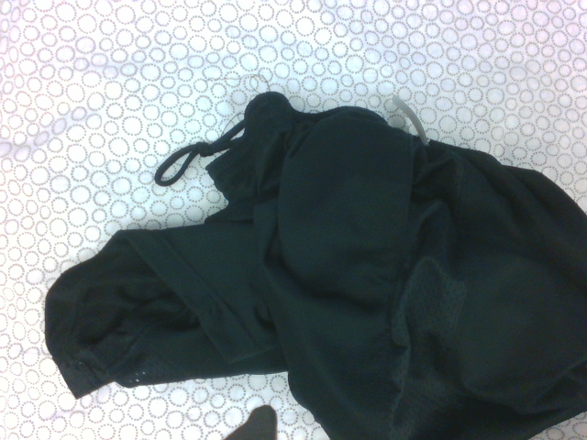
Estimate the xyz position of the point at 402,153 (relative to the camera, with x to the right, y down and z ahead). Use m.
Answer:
(0.081, -0.046, 0.422)

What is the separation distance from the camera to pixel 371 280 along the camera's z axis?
1.386 feet

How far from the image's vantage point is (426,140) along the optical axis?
1.683 feet

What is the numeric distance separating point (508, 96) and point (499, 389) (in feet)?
0.891

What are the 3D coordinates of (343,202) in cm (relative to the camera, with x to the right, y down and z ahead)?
(3.6, -0.9, 40.8)

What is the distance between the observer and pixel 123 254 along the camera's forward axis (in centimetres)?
45.4

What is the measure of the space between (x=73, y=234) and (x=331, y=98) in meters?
0.259

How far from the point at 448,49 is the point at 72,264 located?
397 millimetres

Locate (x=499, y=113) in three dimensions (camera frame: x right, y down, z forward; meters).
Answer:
(0.194, -0.096, 0.533)

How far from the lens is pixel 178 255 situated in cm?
44.4

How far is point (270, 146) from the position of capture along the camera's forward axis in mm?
438

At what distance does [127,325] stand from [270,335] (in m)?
0.117

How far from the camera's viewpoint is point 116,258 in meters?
0.453

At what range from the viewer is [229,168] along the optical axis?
468 millimetres

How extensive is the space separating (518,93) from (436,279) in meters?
0.223

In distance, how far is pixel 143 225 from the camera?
48.5 centimetres

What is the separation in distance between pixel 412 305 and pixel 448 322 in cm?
3.0

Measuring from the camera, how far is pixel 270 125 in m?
0.442
